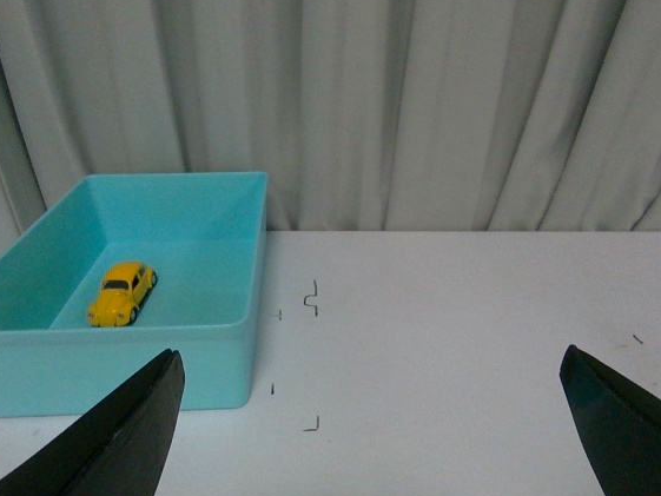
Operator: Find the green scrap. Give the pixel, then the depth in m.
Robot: Not visible
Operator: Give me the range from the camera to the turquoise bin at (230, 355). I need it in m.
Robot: Approx. 0.362 meters
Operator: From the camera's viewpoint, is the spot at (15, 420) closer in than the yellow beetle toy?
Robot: Yes
